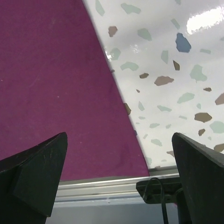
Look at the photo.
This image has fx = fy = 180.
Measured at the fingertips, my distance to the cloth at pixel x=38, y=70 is 140 mm.
